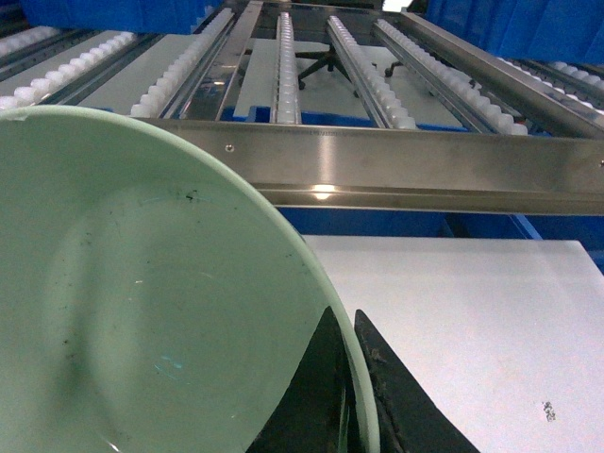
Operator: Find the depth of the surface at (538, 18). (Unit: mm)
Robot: 786 mm
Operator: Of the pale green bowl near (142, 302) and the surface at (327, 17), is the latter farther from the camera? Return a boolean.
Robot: true
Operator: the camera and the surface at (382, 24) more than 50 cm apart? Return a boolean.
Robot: true
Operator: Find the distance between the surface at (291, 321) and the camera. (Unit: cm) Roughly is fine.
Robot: 10 cm
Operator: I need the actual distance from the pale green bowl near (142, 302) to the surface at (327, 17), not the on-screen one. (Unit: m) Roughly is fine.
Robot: 1.25 m
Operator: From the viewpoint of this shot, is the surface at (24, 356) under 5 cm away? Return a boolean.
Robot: false
